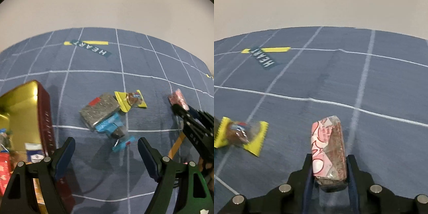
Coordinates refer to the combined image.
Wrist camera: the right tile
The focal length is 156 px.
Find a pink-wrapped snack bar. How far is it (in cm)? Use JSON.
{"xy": [329, 147], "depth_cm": 10.6}
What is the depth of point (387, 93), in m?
0.178
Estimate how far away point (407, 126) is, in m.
0.146
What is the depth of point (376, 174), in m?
0.120
